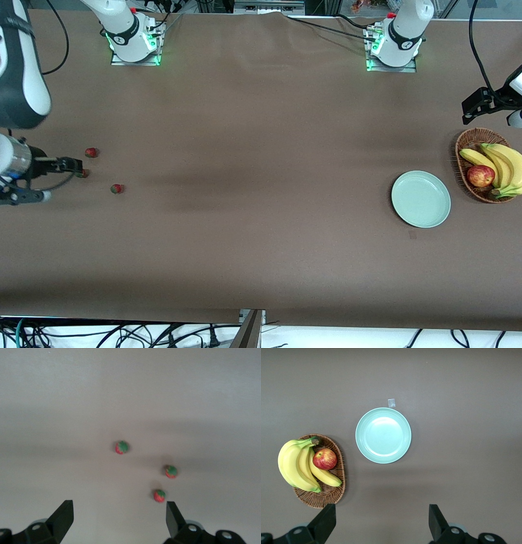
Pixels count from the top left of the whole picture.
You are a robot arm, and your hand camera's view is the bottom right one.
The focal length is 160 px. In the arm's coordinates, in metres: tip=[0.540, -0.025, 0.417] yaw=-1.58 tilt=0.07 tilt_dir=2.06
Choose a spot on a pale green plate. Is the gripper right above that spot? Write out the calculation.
Pale green plate: pixel (383, 435)
Going straight down, the gripper lands at: (396, 451)
Gap right in the image ≈ -0.048 m
Gap up in the image ≈ 0.057 m
Image right, in the arm's axes = (cos(yaw), sin(yaw)) = (cos(-1.58), sin(-1.58)) = (-0.009, -1.000)
Image up, in the arm's axes = (-sin(yaw), cos(yaw)) = (1.000, -0.009)
Move = gap right * image right + gap up * image up = -0.048 * (-0.009, -1.000) + 0.057 * (1.000, -0.009) = (0.057, 0.047) m
Goal = tip + move = (0.540, -0.025) + (0.057, 0.047) = (0.597, 0.022) m
Length of the move = sqrt(0.057^2 + 0.047^2) = 0.074 m
Lined up (within 0.02 m)? 0.074 >= 0.02, so no
